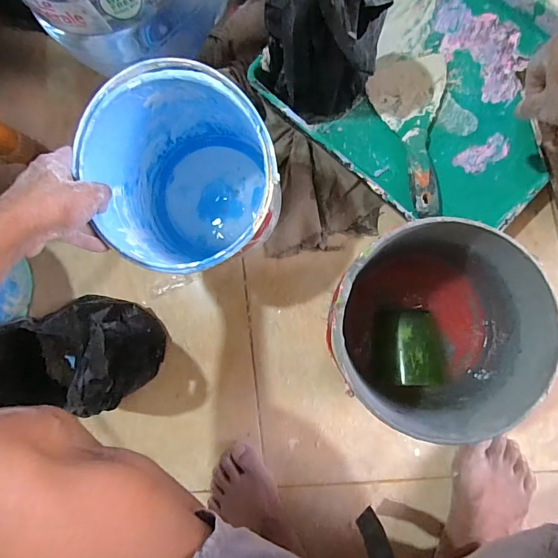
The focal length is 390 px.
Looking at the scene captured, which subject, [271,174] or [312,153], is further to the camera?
[312,153]

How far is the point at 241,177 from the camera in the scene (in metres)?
0.522

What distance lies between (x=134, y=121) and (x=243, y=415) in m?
0.378

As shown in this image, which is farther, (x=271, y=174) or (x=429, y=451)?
(x=429, y=451)

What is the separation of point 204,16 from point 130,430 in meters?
0.550

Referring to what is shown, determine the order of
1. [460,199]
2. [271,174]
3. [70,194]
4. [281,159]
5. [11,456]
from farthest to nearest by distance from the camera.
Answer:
[281,159], [460,199], [271,174], [70,194], [11,456]

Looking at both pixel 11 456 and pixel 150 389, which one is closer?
pixel 11 456

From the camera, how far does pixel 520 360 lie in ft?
1.152

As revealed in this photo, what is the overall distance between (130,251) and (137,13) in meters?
0.273

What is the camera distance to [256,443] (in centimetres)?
51.5

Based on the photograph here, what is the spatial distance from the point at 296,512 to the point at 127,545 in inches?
12.94

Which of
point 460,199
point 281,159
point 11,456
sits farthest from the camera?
point 281,159

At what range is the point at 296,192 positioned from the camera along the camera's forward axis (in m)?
0.522

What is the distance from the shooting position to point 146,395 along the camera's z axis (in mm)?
544

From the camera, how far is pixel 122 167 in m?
0.432

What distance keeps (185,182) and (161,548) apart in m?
0.412

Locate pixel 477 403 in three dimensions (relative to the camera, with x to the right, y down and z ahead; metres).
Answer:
(0.188, 0.117, 0.365)

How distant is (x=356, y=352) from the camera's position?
46.9 cm

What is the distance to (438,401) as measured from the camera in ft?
1.376

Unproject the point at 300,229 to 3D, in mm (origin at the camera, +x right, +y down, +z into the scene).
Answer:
(29, -66, 522)

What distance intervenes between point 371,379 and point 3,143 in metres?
0.494

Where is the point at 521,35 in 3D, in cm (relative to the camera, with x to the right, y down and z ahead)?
(28.8, -28.9, 44.9)

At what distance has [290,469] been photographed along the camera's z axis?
506 millimetres
